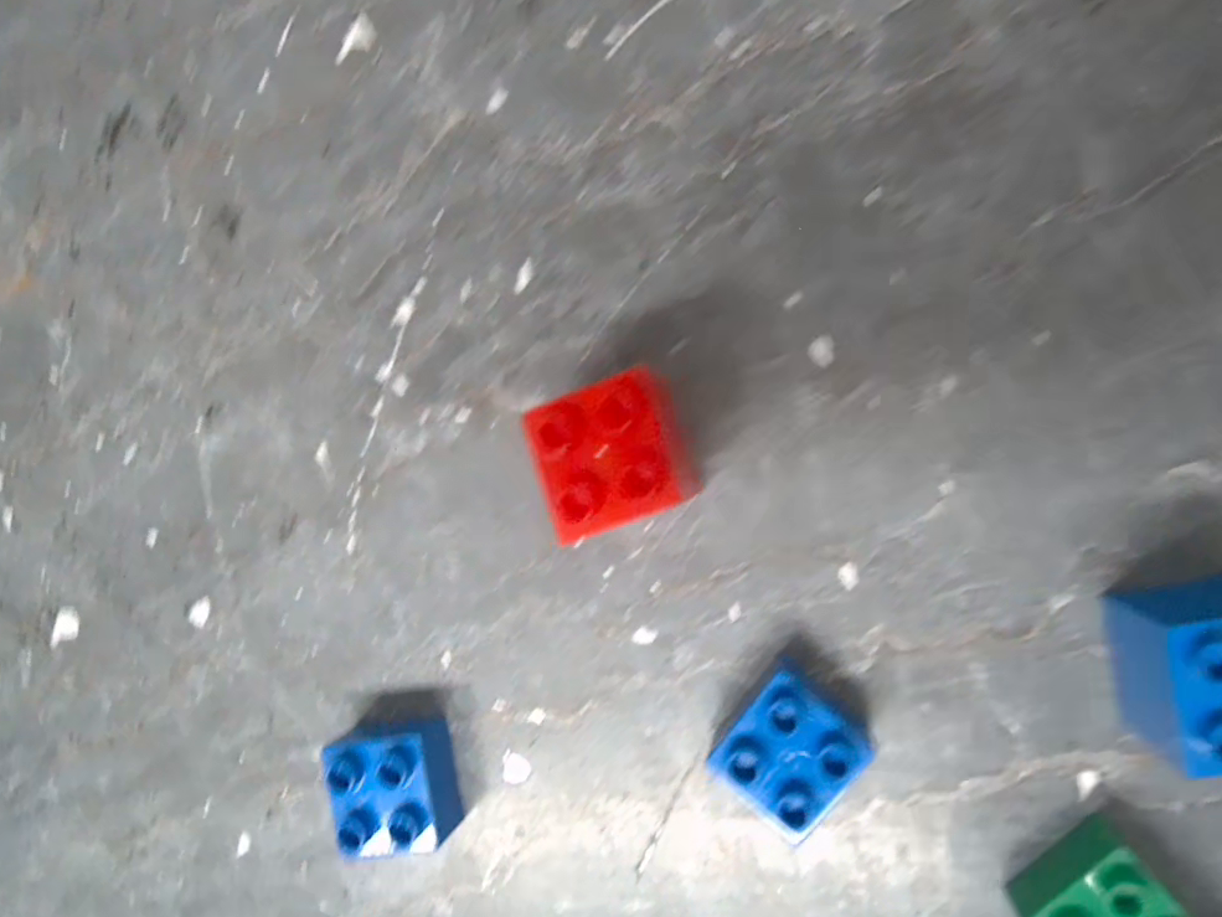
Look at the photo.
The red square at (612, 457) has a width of 1.3 inches.
